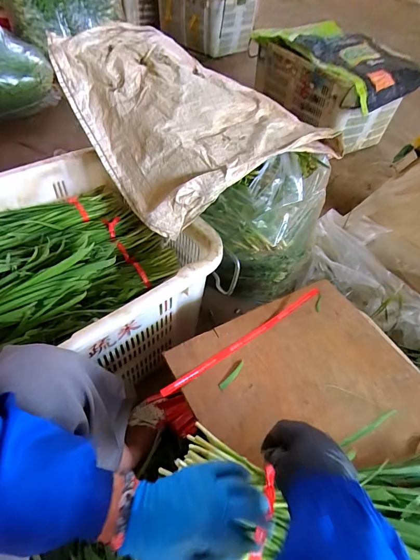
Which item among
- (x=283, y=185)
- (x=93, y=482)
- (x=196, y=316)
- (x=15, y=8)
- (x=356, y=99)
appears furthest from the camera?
(x=15, y=8)

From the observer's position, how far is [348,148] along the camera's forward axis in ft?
4.981

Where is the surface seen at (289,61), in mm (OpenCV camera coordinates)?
(322, -891, 1373)

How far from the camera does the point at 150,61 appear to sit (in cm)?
69.3

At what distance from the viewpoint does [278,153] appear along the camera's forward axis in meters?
0.606

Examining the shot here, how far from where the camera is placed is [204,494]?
0.326 metres

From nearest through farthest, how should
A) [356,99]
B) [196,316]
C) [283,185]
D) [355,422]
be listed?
1. [355,422]
2. [283,185]
3. [196,316]
4. [356,99]

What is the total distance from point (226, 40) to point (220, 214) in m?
1.917

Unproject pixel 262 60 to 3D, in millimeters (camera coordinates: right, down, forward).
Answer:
(234, -974, 1495)

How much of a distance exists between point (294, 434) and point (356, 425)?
19.9 cm

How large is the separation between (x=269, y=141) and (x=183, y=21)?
6.192ft

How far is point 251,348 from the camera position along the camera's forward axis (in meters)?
0.570

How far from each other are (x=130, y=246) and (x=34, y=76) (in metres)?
1.127

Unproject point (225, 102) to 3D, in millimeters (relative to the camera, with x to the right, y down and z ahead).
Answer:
(31, -344, 655)

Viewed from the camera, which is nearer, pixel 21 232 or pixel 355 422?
pixel 355 422

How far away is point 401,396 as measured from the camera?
53.1 cm

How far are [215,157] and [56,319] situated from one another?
1.303ft

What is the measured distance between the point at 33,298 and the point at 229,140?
0.450m

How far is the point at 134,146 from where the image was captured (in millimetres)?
678

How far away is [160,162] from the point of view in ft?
2.151

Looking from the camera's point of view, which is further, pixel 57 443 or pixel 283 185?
pixel 283 185

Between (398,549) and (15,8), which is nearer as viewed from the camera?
(398,549)

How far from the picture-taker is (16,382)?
350 mm
